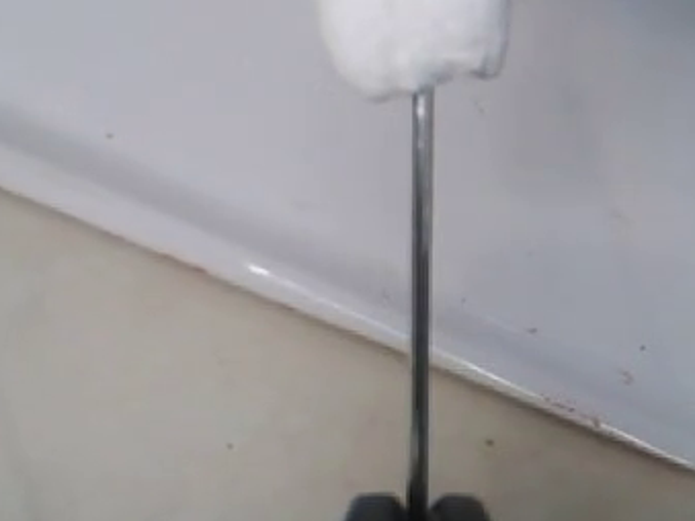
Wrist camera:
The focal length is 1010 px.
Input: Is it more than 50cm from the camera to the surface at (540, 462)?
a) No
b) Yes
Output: a
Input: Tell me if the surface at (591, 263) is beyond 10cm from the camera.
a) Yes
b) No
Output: a
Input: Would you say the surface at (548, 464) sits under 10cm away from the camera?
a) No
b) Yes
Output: a
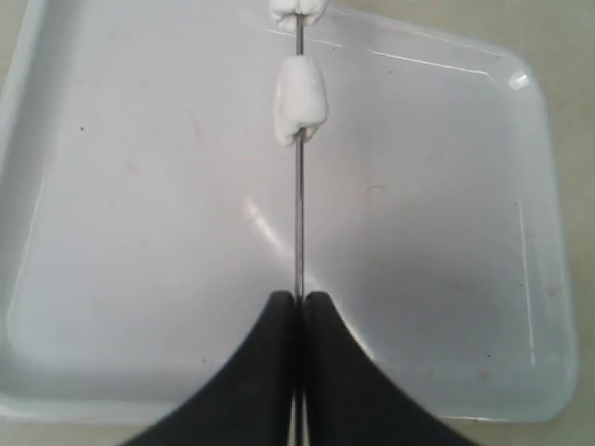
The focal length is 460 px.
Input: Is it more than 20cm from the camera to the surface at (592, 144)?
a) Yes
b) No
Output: a
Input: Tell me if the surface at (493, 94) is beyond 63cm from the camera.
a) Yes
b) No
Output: b
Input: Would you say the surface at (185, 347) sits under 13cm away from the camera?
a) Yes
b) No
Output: b
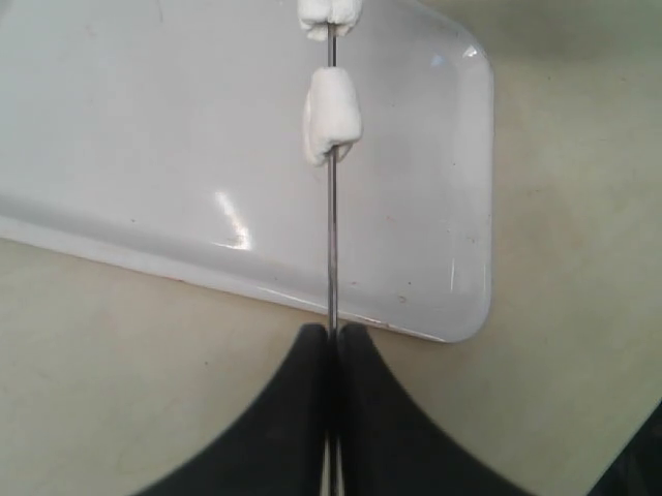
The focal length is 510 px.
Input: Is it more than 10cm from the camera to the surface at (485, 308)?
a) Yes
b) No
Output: a
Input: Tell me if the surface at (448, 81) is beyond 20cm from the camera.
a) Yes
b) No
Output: a
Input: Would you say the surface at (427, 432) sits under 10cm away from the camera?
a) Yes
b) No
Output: a
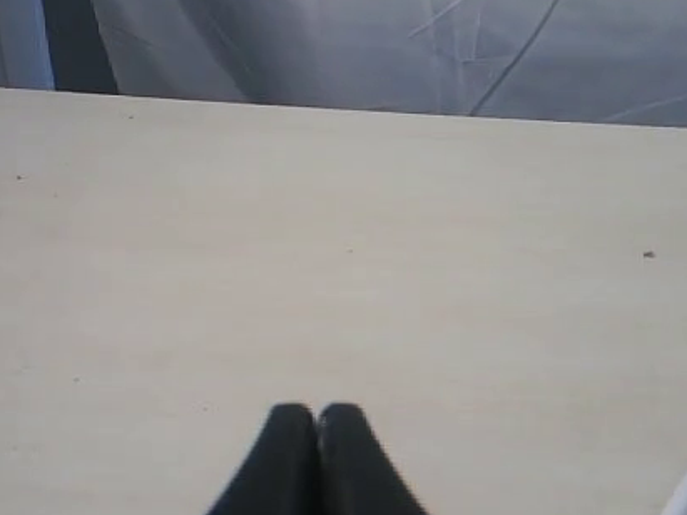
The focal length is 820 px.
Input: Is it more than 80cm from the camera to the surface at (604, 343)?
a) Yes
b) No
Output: b
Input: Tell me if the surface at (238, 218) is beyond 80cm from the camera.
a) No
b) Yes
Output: a
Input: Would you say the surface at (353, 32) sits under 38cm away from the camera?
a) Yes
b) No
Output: b
